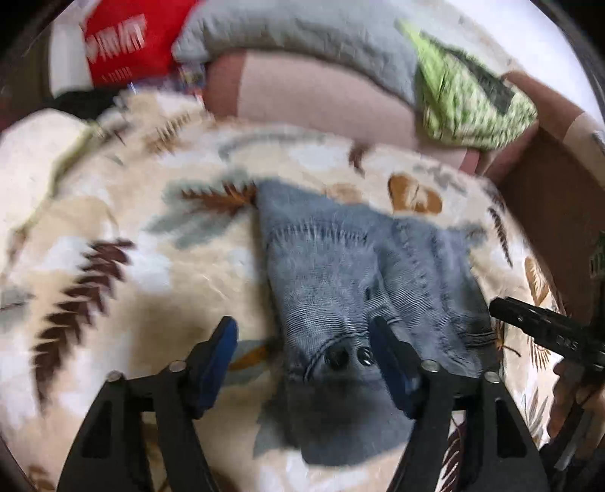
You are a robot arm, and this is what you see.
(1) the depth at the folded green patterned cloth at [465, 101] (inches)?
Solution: About 13.5 in
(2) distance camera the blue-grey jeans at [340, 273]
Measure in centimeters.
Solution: About 16.0 cm
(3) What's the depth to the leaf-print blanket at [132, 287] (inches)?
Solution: About 6.3 in
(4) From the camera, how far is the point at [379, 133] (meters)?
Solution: About 0.475 m
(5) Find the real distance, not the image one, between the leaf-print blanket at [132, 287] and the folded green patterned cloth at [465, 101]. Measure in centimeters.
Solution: About 68.0 cm
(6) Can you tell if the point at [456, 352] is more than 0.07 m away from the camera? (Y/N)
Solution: Y
